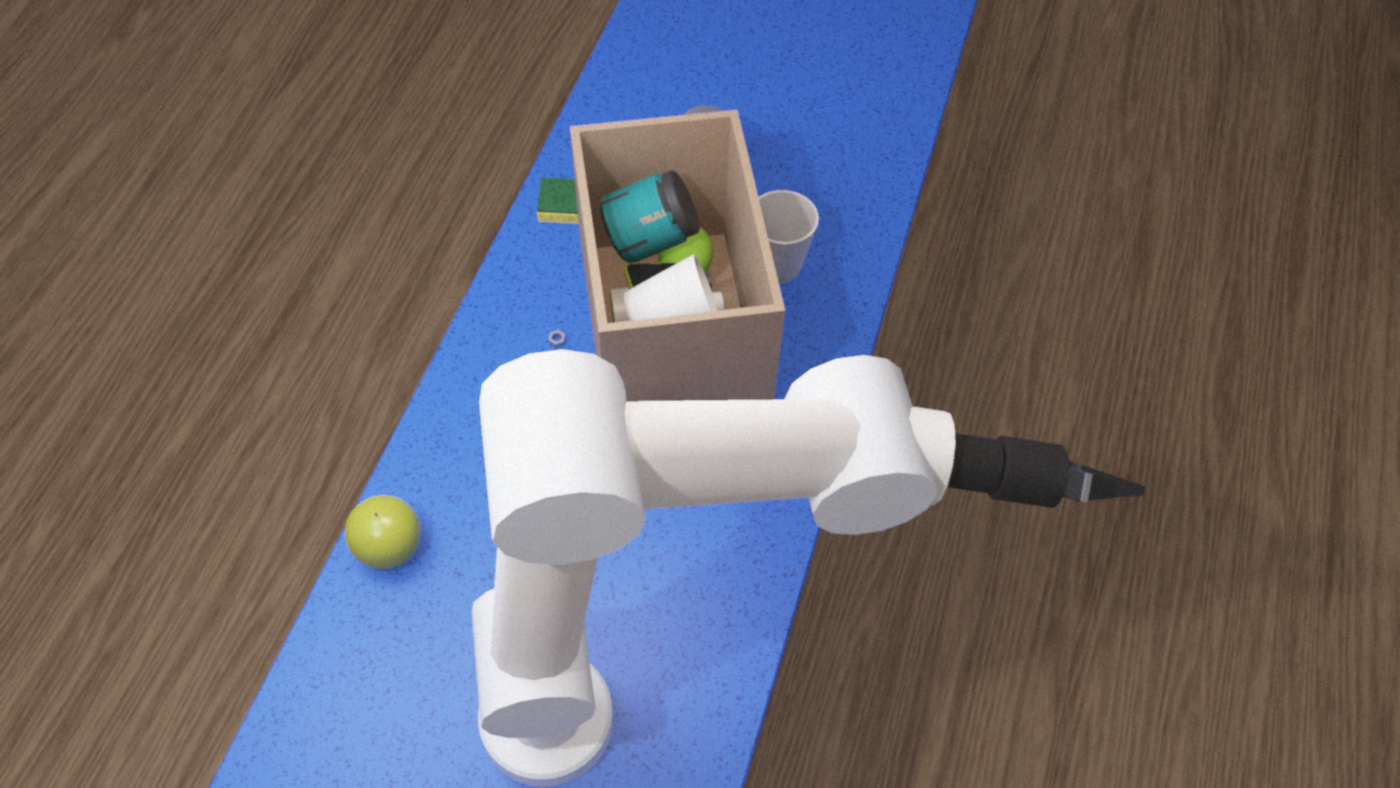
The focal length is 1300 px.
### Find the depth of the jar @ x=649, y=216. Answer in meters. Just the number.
1.53

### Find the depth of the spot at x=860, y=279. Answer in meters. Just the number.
1.69

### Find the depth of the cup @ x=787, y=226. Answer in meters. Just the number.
1.69

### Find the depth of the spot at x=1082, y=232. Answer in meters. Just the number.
2.66

